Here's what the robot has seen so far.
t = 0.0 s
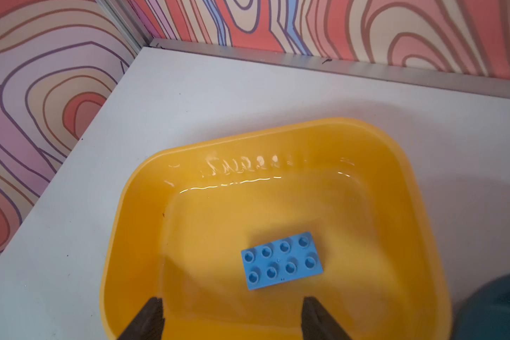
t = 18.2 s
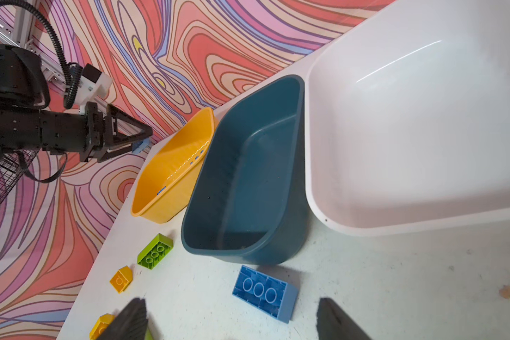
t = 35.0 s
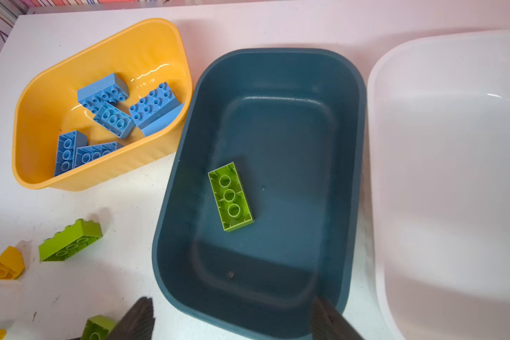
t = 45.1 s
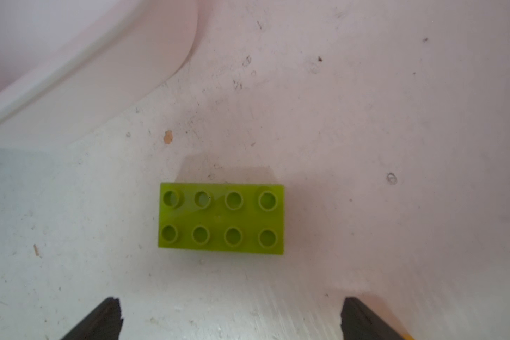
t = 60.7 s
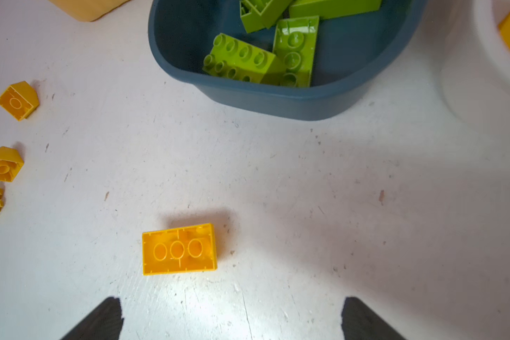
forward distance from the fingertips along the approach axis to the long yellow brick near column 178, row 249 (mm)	80
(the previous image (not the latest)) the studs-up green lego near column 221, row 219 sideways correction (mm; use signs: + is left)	2
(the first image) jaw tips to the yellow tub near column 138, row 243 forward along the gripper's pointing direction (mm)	127
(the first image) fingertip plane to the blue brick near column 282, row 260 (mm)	86
